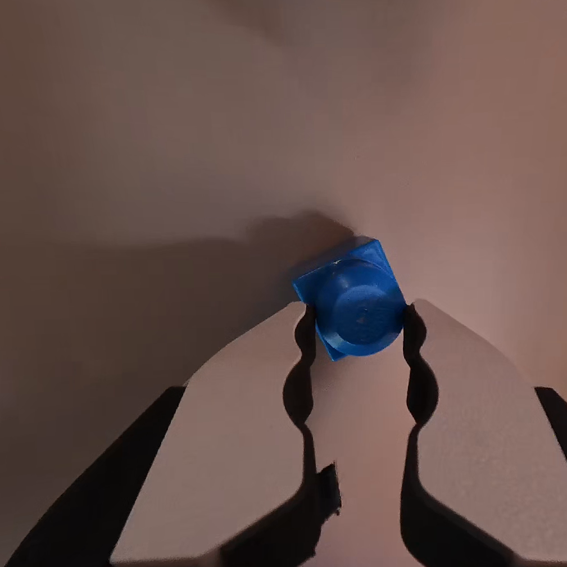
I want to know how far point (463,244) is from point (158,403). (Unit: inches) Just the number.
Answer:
5.7
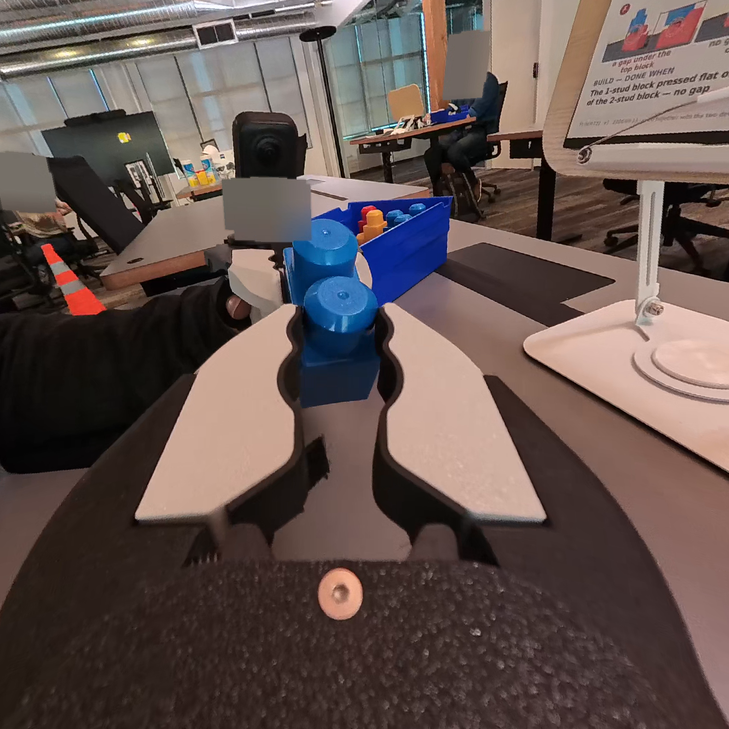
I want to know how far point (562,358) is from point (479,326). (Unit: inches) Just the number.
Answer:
3.9
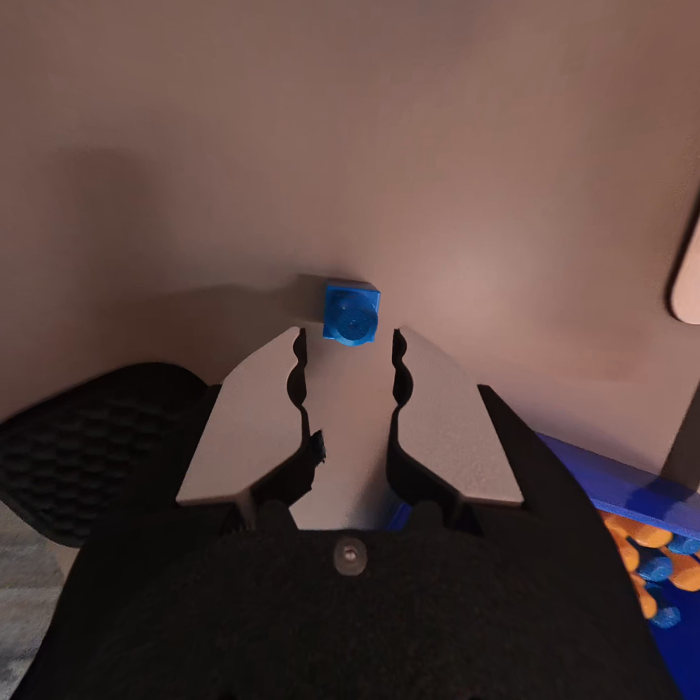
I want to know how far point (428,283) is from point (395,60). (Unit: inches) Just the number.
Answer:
5.0
